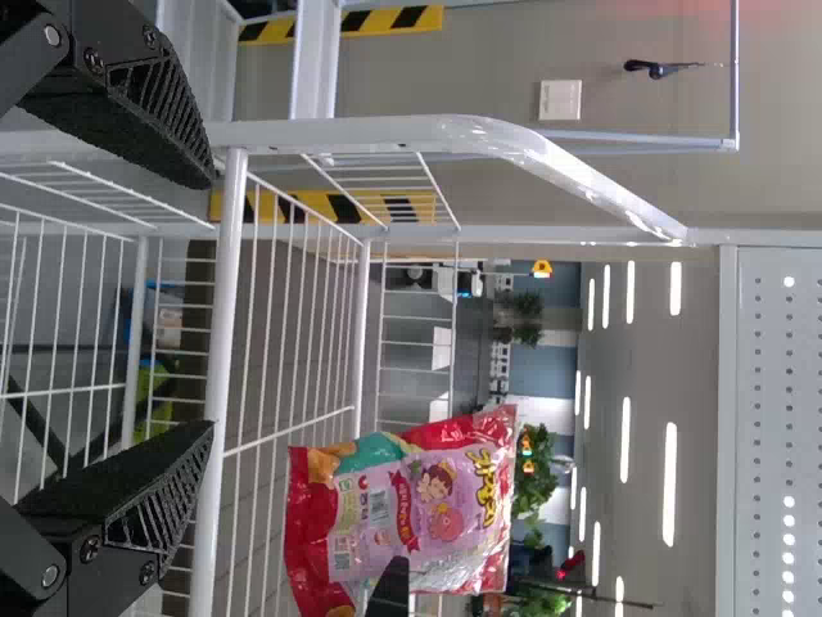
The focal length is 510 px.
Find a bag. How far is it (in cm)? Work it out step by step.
Position in the image: (411, 501)
Edges: (390, 433), (417, 592)
Apparent size = sqrt((417 - 390)^2 + (592 - 433)^2) = 161 px
Actual size ≈ 13.1 cm
Distance = focal length * actual size / apparent size = 510 * 13.1 / 161 = 41.5 cm
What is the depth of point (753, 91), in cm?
138.4
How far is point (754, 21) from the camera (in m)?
1.40
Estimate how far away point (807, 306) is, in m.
0.44
